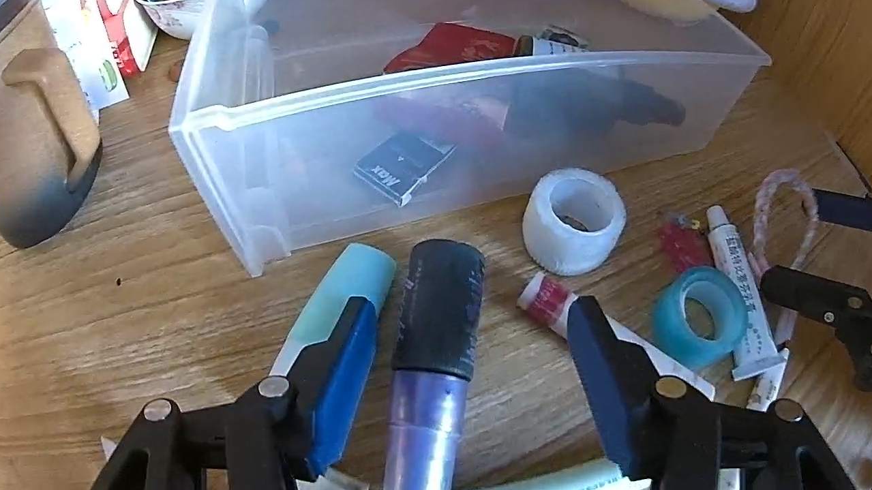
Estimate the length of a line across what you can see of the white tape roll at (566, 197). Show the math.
Actual size: about 3.7 cm
Edge pixels: (528, 204), (617, 240)
Size in pixels = sqrt((617 - 528)^2 + (240 - 204)^2) = 96 px
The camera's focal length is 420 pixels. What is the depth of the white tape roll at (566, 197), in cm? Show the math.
Depth = focal length * actual size / size in pixels = 420 * 3.7 / 96 = 16.2 cm
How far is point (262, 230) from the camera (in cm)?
13.4
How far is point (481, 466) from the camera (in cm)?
11.6
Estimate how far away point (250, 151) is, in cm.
10.3
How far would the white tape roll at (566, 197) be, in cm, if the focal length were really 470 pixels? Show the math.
Depth = focal length * actual size / size in pixels = 470 * 3.7 / 96 = 18.1 cm
